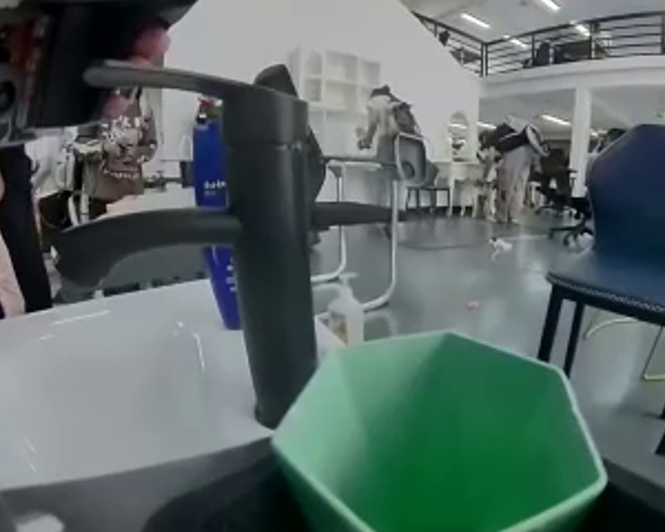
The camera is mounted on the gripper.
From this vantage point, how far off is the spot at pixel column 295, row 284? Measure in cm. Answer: Depth: 18.5 cm.
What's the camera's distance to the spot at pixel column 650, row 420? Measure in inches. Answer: It's about 23.9 in away.
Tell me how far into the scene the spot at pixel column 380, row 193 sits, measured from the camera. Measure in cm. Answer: 376.4 cm from the camera.
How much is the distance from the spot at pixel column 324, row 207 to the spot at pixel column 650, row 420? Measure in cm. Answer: roughly 135.5 cm
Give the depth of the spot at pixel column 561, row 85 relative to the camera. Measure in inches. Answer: 181.9 in from the camera.
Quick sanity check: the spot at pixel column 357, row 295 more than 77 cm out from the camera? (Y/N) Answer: Y
